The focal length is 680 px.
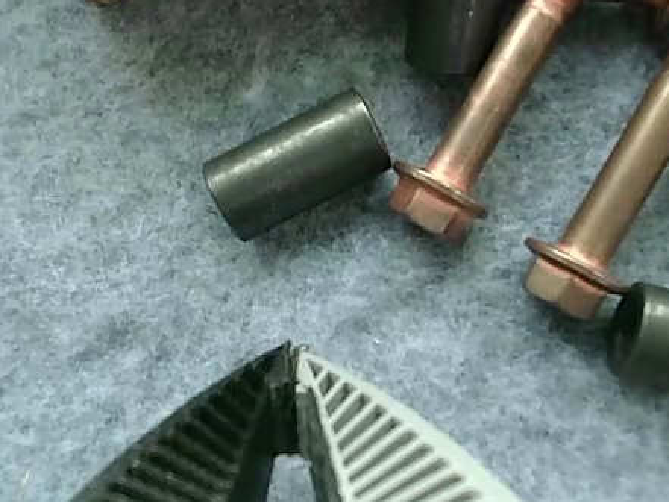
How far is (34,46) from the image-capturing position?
0.158 m

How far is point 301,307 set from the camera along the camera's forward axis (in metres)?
0.142

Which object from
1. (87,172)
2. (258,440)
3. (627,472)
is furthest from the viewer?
(87,172)

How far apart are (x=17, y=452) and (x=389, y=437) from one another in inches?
3.46

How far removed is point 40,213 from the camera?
0.151 m

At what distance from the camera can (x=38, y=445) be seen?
0.471ft

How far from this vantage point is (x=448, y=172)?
0.422ft

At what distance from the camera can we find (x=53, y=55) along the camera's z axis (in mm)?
157

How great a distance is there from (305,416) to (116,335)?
0.052m

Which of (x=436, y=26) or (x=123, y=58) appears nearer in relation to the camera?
(x=436, y=26)

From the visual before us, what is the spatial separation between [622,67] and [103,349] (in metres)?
0.123

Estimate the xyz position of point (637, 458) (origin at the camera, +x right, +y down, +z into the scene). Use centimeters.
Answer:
(5.8, 3.9, 13.0)

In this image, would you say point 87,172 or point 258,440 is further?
point 87,172

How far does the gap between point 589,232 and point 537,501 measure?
52mm

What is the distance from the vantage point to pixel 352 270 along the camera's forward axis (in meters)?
0.141

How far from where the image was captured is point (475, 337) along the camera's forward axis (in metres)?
0.137

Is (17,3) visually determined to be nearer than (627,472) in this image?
No

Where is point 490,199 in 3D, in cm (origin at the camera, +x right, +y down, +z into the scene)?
(3.2, -1.1, 14.1)

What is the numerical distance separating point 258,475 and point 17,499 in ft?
0.220

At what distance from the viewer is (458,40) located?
0.130m

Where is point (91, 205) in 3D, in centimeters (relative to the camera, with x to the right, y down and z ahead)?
(-5.3, -1.0, 15.0)

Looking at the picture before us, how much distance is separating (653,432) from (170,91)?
121 millimetres

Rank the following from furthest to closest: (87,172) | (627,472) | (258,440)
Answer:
(87,172), (627,472), (258,440)
